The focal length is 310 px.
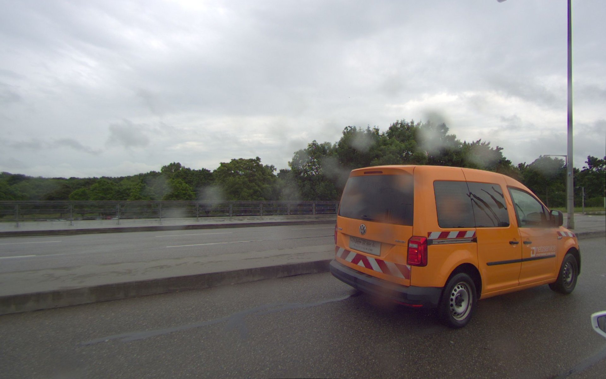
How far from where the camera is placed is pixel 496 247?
12.5 feet

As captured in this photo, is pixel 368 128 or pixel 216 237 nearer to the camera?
pixel 216 237

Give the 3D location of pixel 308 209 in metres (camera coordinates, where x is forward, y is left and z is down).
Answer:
(2.75, -0.03, 0.15)

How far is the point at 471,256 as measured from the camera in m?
3.56

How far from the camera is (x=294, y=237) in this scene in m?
2.86

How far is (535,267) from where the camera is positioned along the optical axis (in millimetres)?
4287

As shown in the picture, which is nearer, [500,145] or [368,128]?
[368,128]

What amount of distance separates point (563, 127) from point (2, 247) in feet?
63.3

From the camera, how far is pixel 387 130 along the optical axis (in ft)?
116

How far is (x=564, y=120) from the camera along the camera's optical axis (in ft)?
40.2

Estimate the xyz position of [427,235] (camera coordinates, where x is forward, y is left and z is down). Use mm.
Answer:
(3236, -1276, 435)

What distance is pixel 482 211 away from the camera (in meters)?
3.95

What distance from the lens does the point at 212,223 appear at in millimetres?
16649

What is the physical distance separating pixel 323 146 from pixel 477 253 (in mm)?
25752

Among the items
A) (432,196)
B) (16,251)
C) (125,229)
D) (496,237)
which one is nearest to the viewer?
(432,196)

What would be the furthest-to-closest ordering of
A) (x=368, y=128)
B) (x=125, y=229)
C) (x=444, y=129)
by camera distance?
(x=444, y=129), (x=368, y=128), (x=125, y=229)

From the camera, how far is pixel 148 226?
15137 millimetres

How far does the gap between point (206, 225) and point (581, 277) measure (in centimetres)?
1487

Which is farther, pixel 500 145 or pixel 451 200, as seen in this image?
pixel 500 145

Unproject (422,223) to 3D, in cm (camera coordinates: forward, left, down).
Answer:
(318, -119, 31)

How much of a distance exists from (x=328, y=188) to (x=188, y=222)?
14942 millimetres

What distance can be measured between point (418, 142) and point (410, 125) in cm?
179

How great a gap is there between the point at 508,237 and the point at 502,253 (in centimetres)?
27
